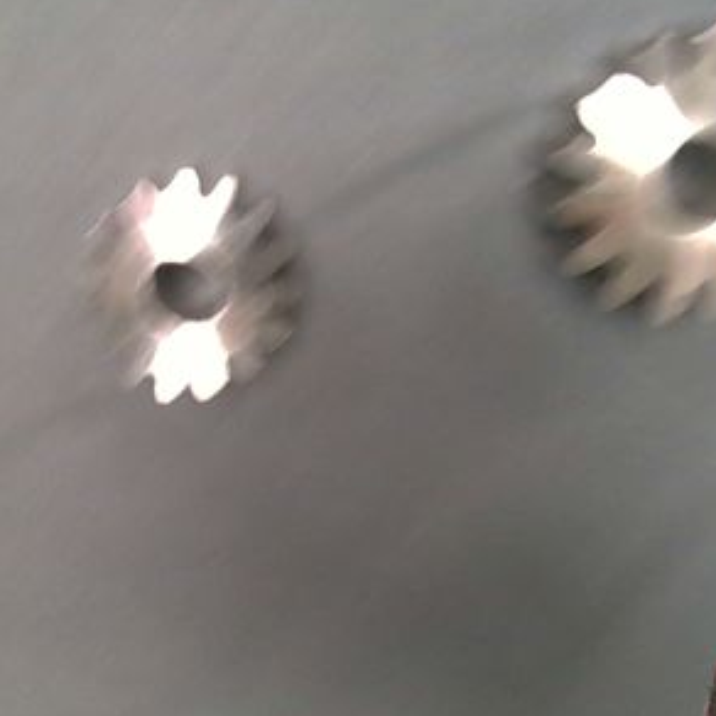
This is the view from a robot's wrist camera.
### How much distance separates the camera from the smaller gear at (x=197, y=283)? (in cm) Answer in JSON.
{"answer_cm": 18.3}

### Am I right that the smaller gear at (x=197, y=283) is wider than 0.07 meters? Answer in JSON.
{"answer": false}

